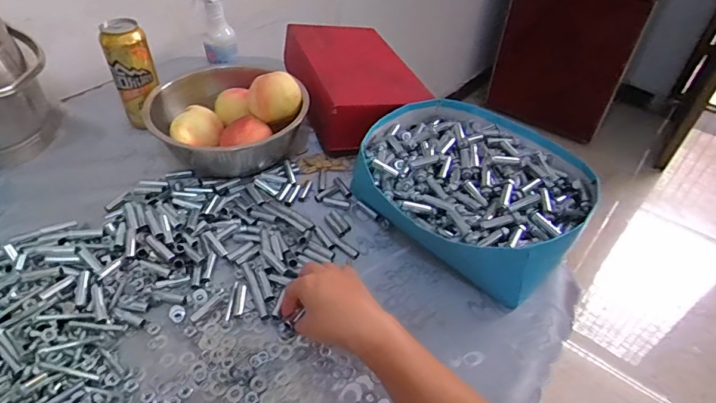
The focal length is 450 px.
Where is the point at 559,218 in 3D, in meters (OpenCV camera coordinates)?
(0.248, 0.021, 0.551)

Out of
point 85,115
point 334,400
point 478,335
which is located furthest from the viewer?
point 85,115

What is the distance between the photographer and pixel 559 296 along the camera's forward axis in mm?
541

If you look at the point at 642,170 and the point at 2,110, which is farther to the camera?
the point at 642,170

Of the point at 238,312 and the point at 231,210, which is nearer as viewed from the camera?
the point at 238,312

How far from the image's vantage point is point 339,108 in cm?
65.0

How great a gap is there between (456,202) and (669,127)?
2364 millimetres

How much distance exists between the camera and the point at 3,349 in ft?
1.475

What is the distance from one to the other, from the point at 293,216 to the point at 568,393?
1.027 m

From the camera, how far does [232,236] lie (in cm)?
59.1

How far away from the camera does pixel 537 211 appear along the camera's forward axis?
1.810 feet

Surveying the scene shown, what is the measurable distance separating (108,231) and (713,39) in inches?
90.66

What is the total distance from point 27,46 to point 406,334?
70.4 cm

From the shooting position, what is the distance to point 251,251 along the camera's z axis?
0.575 metres

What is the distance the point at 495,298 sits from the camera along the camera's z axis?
21.30 inches

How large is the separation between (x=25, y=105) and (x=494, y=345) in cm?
74.2

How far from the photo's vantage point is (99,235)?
0.547 m

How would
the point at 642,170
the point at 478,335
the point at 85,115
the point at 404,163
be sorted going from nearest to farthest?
the point at 478,335 < the point at 404,163 < the point at 85,115 < the point at 642,170

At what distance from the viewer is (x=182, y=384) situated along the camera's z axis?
45.2cm

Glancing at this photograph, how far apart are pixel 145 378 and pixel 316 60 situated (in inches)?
20.48

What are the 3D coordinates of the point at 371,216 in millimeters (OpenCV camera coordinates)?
(19, 21, 633)

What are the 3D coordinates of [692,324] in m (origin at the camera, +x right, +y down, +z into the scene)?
(1.042, 0.382, 1.393)
